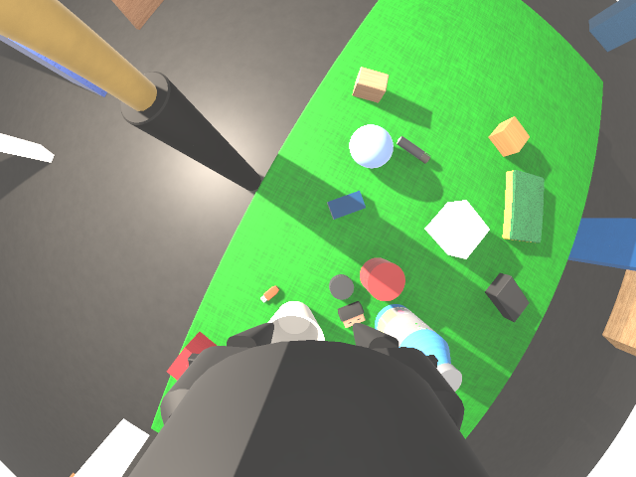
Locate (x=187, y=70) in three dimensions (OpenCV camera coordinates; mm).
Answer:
(-684, -882, 1258)

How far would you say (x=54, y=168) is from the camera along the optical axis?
123.9 cm

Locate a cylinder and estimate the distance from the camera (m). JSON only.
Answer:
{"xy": [383, 278], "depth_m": 0.347}

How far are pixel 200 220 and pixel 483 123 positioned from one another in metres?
1.231

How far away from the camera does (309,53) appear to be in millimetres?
1286

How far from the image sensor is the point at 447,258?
0.403 metres

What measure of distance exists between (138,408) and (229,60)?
2.053 metres

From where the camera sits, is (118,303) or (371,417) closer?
(371,417)

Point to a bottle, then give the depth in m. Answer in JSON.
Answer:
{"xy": [417, 338], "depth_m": 0.279}

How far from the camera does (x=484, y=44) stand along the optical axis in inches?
15.24

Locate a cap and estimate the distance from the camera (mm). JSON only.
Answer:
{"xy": [341, 286], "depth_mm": 381}

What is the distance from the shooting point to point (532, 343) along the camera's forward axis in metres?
1.441

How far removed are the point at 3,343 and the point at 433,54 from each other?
10.092ft

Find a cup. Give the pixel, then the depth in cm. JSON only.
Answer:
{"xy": [295, 324], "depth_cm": 39.3}

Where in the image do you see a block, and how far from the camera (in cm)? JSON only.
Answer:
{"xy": [346, 205], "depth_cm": 37.8}

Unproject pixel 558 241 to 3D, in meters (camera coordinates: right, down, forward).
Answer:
(0.443, 0.006, 0.413)

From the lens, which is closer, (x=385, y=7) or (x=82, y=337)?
(x=385, y=7)

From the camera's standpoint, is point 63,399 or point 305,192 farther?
point 63,399

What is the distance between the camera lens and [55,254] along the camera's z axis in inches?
49.96

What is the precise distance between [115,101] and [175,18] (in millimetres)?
598

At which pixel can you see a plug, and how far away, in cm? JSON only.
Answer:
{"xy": [269, 293], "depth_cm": 38.6}

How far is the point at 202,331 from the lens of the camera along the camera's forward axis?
1.284 ft

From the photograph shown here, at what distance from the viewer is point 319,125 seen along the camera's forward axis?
384mm
